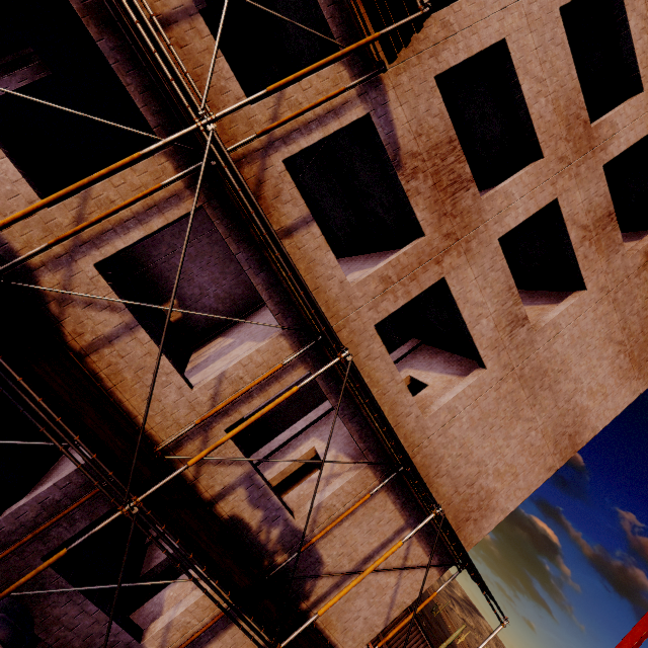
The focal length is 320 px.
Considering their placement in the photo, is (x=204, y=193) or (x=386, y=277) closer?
(x=204, y=193)

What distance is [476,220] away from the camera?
26.2 ft

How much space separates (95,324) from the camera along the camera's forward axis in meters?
5.90

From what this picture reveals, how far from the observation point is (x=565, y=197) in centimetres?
872

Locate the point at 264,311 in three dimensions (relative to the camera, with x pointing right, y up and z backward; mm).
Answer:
(-2411, 515, -13188)

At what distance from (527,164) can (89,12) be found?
34.4 feet

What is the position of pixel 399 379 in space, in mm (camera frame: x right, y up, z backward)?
(1852, -1355, -7957)

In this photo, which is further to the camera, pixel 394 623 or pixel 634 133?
pixel 394 623

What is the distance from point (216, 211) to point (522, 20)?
8.50 meters

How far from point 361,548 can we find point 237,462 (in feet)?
13.7

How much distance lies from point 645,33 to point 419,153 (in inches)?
307

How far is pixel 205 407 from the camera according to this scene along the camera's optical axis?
6672mm

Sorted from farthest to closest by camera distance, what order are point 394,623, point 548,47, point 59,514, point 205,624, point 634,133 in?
point 394,623, point 634,133, point 548,47, point 205,624, point 59,514

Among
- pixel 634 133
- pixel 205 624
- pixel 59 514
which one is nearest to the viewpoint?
pixel 59 514

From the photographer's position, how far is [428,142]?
24.1 feet

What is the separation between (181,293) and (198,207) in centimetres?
832

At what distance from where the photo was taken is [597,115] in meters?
10.6

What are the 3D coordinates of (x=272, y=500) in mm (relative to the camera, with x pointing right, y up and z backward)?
(-1168, -4037, -7402)

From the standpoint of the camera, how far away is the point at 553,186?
8547 millimetres

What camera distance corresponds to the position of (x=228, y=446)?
6.93 m

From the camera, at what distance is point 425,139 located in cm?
730

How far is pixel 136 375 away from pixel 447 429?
7.50m
